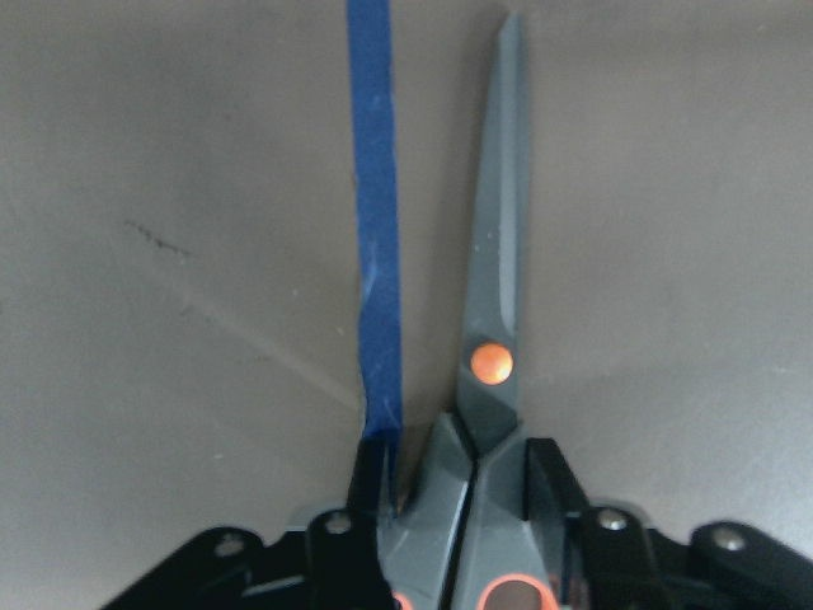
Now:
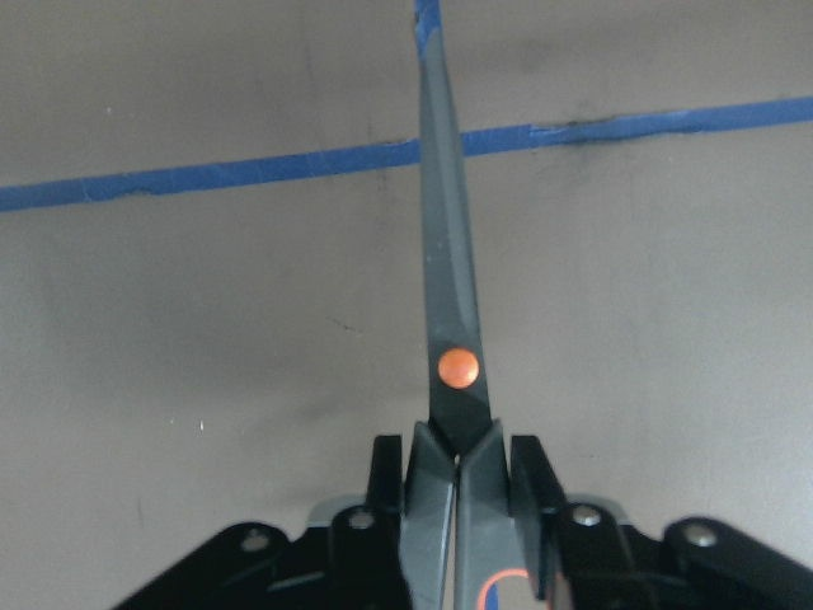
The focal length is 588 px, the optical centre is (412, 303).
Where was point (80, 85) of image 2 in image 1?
out of view
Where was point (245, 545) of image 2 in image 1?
on the gripper
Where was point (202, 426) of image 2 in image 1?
out of view
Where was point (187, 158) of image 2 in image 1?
out of view
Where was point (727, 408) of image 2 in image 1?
out of view
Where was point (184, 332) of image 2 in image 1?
out of view
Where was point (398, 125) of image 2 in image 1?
out of view
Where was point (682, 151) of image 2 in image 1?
out of view
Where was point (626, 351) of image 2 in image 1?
[656, 335]
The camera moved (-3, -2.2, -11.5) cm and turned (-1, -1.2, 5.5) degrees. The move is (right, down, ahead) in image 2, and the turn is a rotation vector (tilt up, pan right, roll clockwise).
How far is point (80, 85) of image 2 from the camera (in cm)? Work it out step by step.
In image 1: out of view, so can't triangulate
Depth ≈ 23.4 cm
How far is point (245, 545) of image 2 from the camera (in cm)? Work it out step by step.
In image 1: it moves with the camera, so can't triangulate
Depth ≈ 10.5 cm
